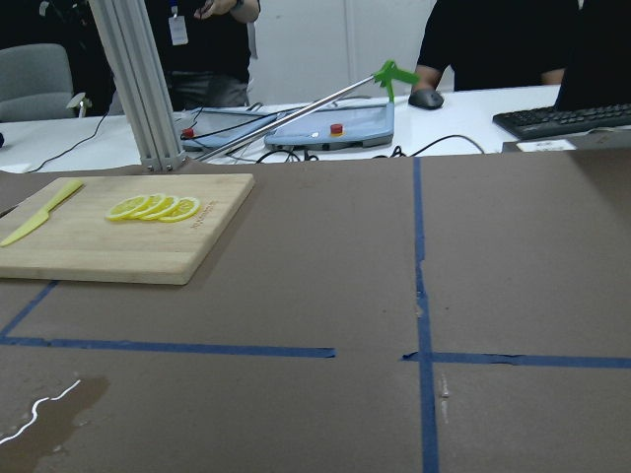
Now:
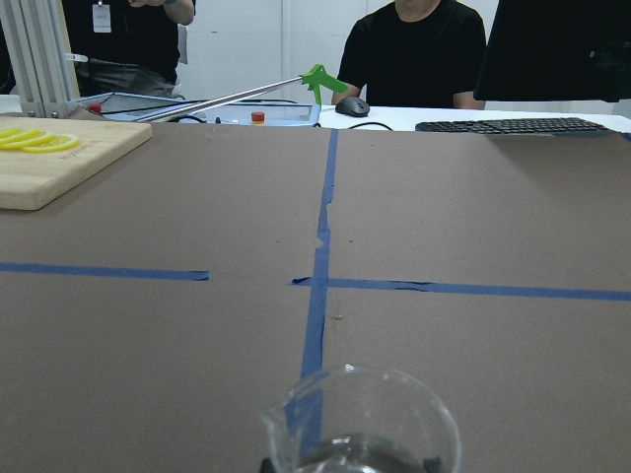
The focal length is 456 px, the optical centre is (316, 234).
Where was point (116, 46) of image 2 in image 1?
[193, 56]
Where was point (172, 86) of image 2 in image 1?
[245, 85]
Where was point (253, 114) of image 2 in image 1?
[332, 127]
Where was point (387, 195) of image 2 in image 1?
[475, 247]
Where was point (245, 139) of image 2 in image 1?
[335, 180]
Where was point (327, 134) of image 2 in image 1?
[410, 166]
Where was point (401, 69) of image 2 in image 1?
[474, 47]
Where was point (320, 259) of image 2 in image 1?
[423, 331]
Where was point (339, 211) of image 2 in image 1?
[432, 270]
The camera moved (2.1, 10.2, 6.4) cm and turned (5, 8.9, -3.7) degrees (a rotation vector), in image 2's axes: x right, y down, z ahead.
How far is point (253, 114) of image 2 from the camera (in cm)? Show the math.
Match in image 1: (332, 127)
Lens distortion: small
Without the rotation = (332, 127) rotated by (-5, -8.9, 3.7) degrees = (267, 167)
Shift in y = 167 - 114 = 53 px
Pixels from centre = 167 - 234 = -67 px
Depth = (focal length * move down - pixels from centre * move ahead) / shift = (456 * 10.2 - (-67) * 6.4) / 53 = (4651.2 - (-428.8)) / 53 = 5080 / 53 = 95.8 cm
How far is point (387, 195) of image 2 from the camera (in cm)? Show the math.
Match in image 1: (475, 247)
Lens distortion: small
Without the rotation = (475, 247) rotated by (-5, -8.9, 3.7) degrees = (398, 293)
Shift in y = 293 - 195 = 98 px
Pixels from centre = 293 - 234 = 59 px
Depth = (focal length * move down - pixels from centre * move ahead) / shift = (456 * 10.2 - 59 * 6.4) / 98 = (4651.2 - 377.6) / 98 = 4273.6 / 98 = 43.6 cm
